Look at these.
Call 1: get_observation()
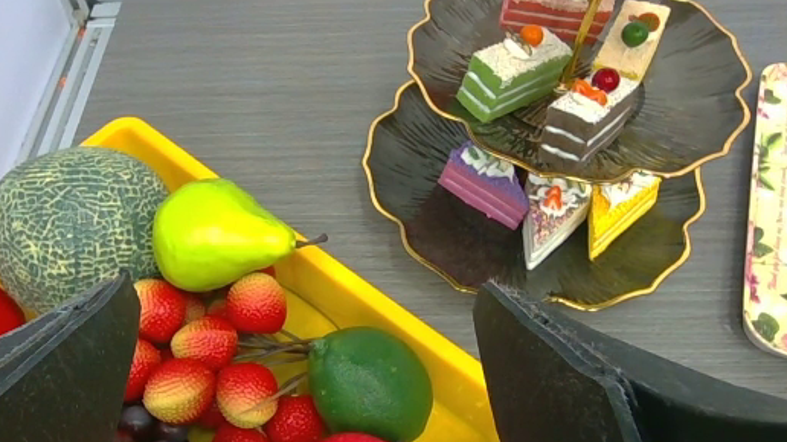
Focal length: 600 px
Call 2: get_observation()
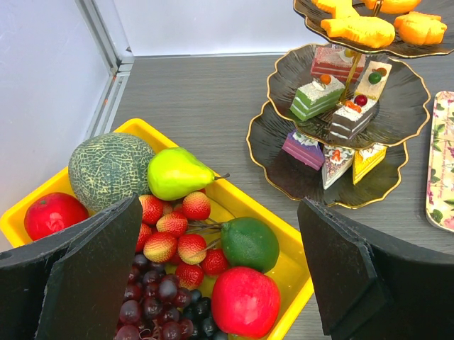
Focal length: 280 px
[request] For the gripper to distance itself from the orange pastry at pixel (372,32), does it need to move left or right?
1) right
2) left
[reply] 2) left
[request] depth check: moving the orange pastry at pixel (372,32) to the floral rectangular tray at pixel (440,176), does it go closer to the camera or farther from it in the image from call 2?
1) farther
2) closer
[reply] 1) farther
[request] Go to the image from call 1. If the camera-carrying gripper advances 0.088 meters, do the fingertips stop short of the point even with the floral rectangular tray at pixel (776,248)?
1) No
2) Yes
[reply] 2) Yes
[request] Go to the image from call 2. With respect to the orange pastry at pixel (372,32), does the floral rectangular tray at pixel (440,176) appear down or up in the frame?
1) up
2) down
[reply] 2) down
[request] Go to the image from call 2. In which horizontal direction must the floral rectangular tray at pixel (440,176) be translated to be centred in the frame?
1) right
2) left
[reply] 2) left
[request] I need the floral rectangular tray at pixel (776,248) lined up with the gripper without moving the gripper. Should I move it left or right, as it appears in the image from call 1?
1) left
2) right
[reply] 1) left
